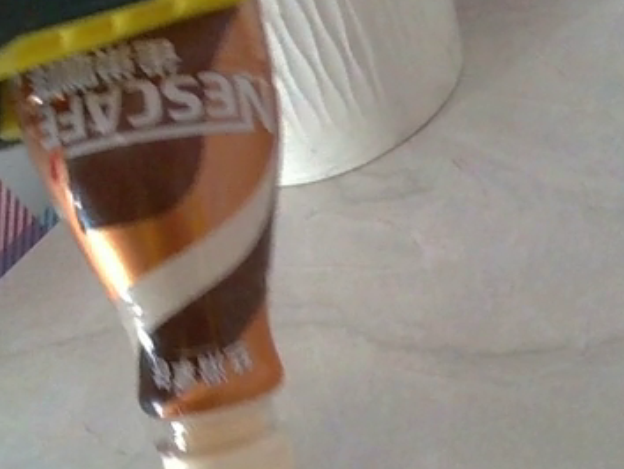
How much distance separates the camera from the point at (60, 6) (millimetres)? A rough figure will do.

120 millimetres

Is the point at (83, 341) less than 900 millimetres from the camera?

yep

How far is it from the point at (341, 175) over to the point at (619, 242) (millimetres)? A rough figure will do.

205 millimetres

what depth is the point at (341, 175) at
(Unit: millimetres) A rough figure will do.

509 millimetres

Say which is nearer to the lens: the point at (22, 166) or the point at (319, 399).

the point at (319, 399)

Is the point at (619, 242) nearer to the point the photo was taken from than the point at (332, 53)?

yep

